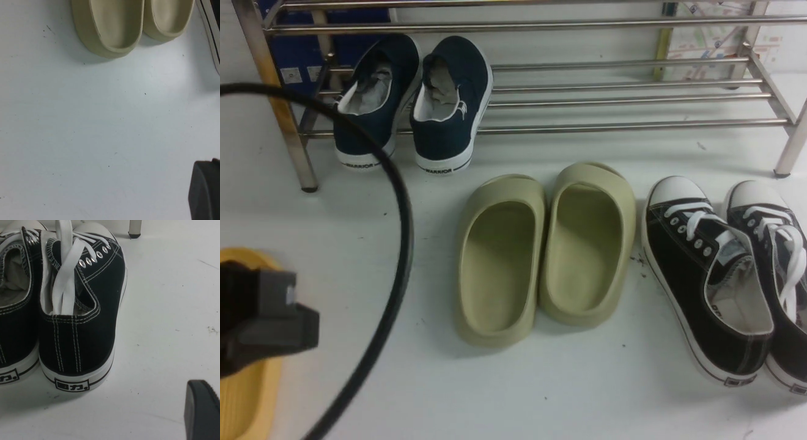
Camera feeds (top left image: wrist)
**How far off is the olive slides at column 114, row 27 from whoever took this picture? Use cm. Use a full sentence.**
The distance from the camera to the olive slides at column 114, row 27 is 36.6 centimeters.

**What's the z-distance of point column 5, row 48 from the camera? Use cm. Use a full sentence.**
The range from the camera to point column 5, row 48 is 31.1 centimeters.

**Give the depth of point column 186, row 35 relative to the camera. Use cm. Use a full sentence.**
The camera is separated from point column 186, row 35 by 45.5 centimeters.

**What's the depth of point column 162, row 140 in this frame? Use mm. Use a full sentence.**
In camera coordinates, point column 162, row 140 has a depth of 401 millimeters.

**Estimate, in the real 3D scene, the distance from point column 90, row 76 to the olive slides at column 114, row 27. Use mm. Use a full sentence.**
The Euclidean distance from point column 90, row 76 to the olive slides at column 114, row 27 measures 72 millimeters.

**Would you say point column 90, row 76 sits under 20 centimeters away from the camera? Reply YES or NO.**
NO

